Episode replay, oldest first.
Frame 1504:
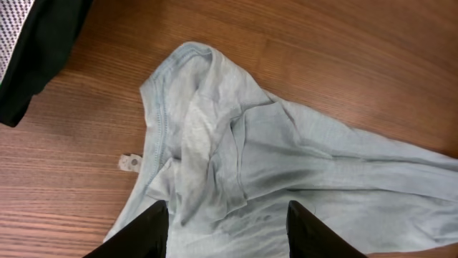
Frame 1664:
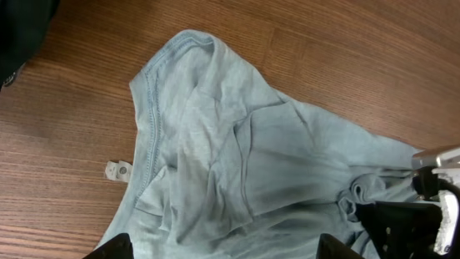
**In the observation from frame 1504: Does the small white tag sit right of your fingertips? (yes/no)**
no

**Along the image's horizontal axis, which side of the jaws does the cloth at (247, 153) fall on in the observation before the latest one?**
right

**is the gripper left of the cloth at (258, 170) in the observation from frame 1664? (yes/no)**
yes

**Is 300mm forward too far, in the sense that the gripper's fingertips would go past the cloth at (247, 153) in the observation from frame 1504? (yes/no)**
yes

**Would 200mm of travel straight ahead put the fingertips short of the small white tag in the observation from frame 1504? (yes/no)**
no

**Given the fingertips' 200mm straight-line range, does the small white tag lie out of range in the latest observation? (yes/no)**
no

